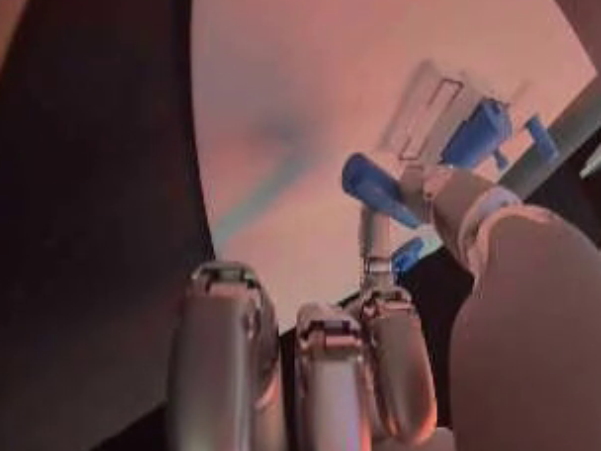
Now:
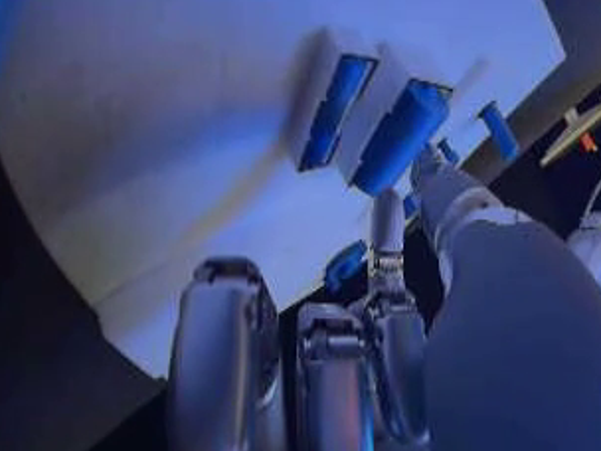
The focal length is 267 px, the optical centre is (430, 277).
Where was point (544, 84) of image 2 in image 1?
[580, 96]
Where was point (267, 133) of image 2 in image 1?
[377, 131]
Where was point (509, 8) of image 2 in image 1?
[548, 40]
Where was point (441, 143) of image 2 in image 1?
[496, 151]
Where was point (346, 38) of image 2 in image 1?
[443, 65]
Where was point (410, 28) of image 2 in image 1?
[479, 60]
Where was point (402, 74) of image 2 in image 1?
[476, 93]
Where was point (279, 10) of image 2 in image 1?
[402, 47]
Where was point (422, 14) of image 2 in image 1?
[487, 50]
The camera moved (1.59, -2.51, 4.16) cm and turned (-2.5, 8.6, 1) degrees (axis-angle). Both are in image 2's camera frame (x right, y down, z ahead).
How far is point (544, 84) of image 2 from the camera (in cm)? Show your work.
Same point in image 1: (580, 96)
Lens distortion: too large to triangulate
Depth by eye ≈ 28.7 cm
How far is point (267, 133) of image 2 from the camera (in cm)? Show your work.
Same point in image 1: (377, 131)
Lens distortion: too large to triangulate
Depth by eye ≈ 9.5 cm
